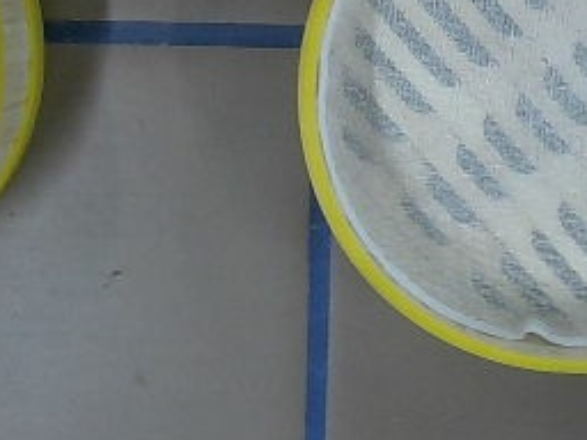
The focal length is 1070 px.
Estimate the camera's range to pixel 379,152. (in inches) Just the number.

17.3

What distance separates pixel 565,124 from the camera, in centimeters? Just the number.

43.3

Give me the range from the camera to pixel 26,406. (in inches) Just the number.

19.7

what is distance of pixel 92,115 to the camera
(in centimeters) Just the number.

46.9

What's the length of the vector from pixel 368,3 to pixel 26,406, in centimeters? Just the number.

24.4

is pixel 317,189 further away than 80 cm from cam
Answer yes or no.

No.

